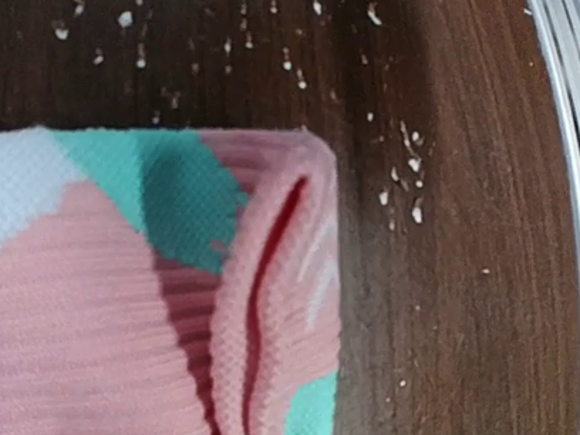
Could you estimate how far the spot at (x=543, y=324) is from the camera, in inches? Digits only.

6.4

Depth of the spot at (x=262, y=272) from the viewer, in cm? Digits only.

7.9

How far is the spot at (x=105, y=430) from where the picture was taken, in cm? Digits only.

7.2

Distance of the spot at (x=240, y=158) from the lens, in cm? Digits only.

8.6

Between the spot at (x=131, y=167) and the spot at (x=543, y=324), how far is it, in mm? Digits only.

158

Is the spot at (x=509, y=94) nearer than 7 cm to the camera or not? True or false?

false

